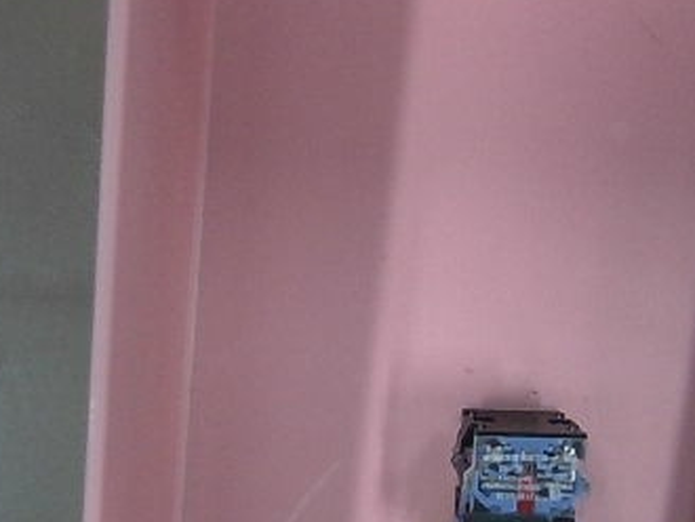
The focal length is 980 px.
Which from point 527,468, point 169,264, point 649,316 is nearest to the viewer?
point 169,264

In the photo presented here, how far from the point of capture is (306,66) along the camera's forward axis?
0.29 metres

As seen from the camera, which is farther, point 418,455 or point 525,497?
point 418,455

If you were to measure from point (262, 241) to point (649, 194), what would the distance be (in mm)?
118

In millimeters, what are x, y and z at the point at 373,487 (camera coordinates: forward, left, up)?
(307, -8, -72)

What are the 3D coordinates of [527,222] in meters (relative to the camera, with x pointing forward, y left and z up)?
(0.301, -0.054, 0.012)

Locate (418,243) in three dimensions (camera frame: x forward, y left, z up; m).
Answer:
(0.299, -0.021, 0.005)

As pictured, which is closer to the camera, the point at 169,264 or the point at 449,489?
the point at 169,264

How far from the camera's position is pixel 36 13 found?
29.1 centimetres

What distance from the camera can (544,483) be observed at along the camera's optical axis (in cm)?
28.2

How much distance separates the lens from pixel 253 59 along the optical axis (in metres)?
0.29

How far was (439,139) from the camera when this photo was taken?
0.30m

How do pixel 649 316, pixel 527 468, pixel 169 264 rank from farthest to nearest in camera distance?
1. pixel 649 316
2. pixel 527 468
3. pixel 169 264

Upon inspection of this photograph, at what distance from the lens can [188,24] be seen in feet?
0.84

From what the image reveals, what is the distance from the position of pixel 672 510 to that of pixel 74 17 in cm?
24.1

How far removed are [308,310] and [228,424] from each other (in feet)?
0.14

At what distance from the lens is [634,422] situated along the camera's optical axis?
1.020ft

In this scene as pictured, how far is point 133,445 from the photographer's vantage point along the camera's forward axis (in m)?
0.23

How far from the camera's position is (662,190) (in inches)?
11.89

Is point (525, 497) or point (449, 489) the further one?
point (449, 489)

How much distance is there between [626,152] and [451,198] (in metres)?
0.05

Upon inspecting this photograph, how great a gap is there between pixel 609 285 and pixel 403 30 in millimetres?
99

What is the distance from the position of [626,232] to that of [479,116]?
58mm
